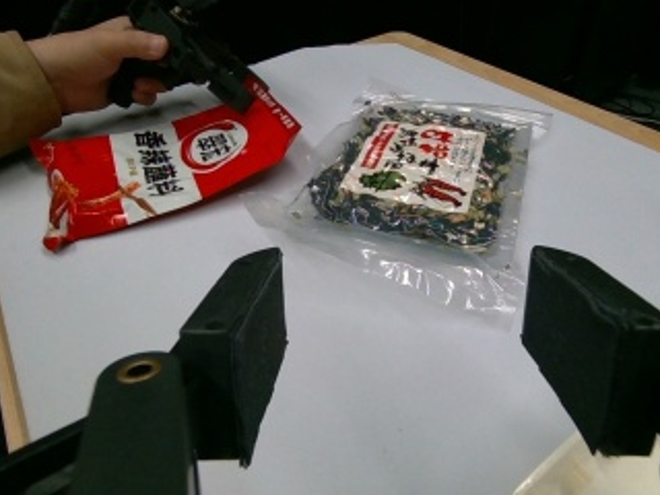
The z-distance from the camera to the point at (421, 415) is 22.9 centimeters.
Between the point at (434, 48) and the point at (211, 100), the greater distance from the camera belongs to the point at (434, 48).
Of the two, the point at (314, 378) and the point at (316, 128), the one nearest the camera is the point at (314, 378).
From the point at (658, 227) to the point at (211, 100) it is 45.2 centimeters.
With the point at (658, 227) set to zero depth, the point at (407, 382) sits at -6.9 centimeters.
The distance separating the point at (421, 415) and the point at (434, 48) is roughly 56.4 centimeters.
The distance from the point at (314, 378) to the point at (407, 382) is 5.2 centimeters.
